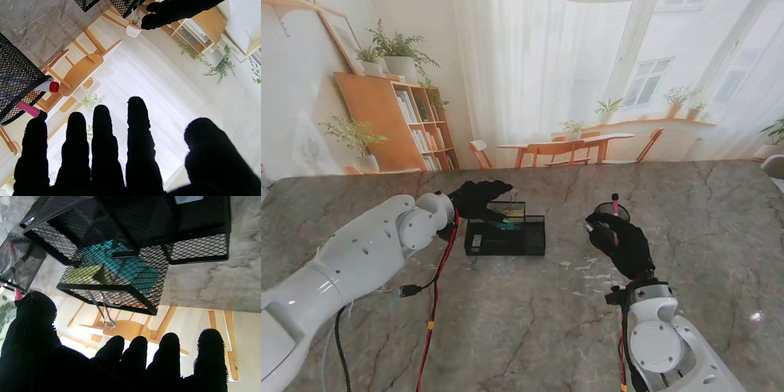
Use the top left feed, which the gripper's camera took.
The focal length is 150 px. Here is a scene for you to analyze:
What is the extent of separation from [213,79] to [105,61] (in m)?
0.382

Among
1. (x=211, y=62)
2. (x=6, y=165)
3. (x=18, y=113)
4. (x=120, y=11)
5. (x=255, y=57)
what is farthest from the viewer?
(x=255, y=57)

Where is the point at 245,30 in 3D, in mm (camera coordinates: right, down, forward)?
(464, -275, 672)

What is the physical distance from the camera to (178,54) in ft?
1.758

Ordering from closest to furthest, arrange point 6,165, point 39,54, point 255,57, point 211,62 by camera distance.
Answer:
point 39,54, point 6,165, point 211,62, point 255,57

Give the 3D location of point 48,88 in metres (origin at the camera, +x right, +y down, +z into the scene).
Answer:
(-0.100, -0.012, 0.171)

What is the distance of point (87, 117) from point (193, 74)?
1.259 feet

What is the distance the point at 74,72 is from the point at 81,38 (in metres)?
0.118

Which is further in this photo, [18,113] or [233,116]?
[233,116]

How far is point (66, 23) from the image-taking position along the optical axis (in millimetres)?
331

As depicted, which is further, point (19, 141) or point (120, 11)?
point (19, 141)

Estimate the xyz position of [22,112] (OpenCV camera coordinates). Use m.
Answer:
(-0.162, 0.022, 0.202)

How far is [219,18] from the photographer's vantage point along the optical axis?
2.041ft

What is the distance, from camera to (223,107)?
1.838ft

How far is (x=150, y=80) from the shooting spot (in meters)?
0.501

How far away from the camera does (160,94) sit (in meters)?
0.503

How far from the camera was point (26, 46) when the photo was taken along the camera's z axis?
264mm

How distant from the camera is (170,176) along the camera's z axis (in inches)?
18.81

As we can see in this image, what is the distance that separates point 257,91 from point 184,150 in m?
0.407

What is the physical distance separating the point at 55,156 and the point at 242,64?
756 mm

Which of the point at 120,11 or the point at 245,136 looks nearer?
the point at 120,11

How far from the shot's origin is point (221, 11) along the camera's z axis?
0.643 metres

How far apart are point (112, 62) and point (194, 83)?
0.285m
